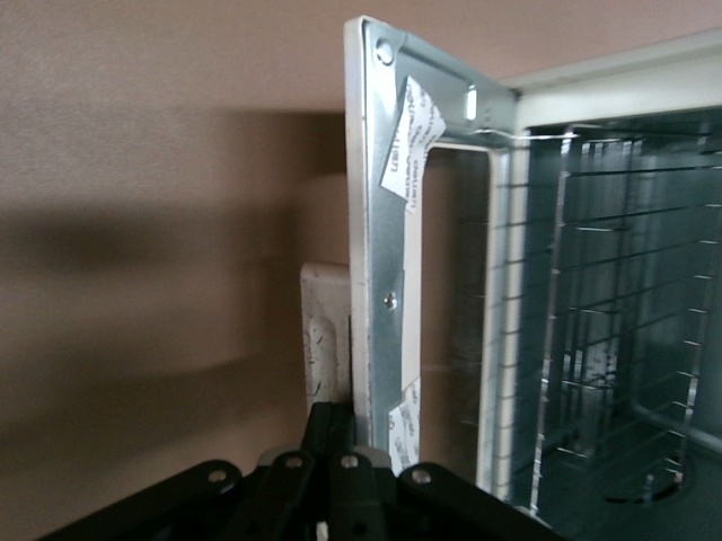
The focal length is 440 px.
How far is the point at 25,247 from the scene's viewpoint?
0.171 meters

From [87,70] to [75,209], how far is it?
56 millimetres

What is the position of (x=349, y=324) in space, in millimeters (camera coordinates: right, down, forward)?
(-6, 18, 150)

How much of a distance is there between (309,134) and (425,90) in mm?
94

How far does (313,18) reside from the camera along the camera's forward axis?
0.715 feet

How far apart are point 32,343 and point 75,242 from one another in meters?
0.045

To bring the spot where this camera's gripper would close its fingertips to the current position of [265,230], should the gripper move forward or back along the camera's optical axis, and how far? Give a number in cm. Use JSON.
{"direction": "forward", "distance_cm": 6.9}

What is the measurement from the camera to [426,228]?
28.2 centimetres

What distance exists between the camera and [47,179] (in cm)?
17.2

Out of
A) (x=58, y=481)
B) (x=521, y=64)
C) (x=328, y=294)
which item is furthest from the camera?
(x=521, y=64)

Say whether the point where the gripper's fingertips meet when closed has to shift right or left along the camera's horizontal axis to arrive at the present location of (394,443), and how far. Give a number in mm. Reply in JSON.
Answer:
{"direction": "right", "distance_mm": 19}

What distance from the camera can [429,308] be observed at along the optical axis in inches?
11.63

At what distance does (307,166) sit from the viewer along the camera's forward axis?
230 mm

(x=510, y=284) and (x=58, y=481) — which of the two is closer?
(x=58, y=481)

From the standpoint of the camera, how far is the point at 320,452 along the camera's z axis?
0.381 feet

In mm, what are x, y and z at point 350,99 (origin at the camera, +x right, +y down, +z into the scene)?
(-5, -49, 123)

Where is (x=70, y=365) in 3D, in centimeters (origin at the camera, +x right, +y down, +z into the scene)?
(-12.8, 4.1, 18.7)

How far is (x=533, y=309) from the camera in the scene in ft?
0.928

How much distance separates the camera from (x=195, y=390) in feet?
0.718

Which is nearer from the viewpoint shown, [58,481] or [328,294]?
[328,294]

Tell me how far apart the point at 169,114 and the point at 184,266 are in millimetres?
69

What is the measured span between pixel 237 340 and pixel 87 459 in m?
0.084

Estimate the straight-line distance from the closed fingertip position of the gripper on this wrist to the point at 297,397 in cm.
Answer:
10.3

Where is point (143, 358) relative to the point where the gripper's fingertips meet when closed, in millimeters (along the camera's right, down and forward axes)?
(-95, -12, 48)

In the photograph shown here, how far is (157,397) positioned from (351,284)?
0.135 metres

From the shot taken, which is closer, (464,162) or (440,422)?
(464,162)

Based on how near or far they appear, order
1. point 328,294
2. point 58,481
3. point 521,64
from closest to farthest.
point 328,294 → point 58,481 → point 521,64
